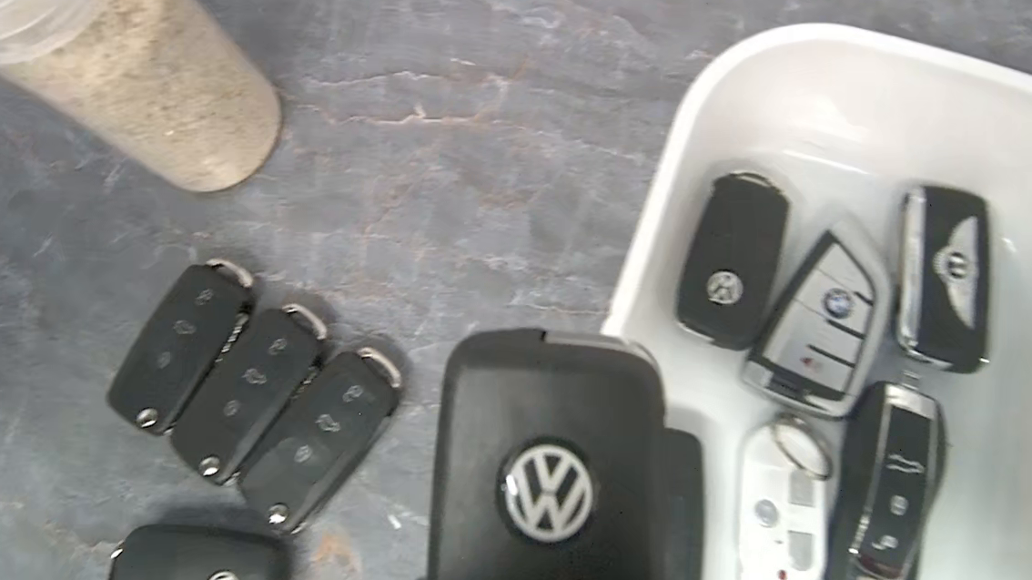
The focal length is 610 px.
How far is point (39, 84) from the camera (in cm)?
19.8
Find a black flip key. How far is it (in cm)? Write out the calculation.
Location: (315, 445)
Endpoints: (286, 407), (356, 465)
Apparent span = √((356 - 286)² + (465 - 407)²) = 91 px
True span ≈ 3.4 cm
Depth = focal length × true span / apparent span = 610 × 3.4 / 91 = 22.8 cm
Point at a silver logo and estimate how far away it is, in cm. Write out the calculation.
Location: (546, 483)
Endpoints: (526, 448), (570, 536)
Apparent span = √((570 - 526)² + (536 - 448)²) = 98 px
True span ≈ 1.2 cm
Depth = focal length × true span / apparent span = 610 × 1.2 / 98 = 7.5 cm
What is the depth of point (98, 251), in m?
0.279
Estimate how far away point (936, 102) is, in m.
0.214
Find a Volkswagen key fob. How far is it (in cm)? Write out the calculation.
Location: (740, 233)
Endpoints: (708, 338), (762, 176)
Apparent span = √((762 - 708)² + (338 - 176)²) = 171 px
True span ≈ 6.6 cm
Depth = focal length × true span / apparent span = 610 × 6.6 / 171 = 23.5 cm
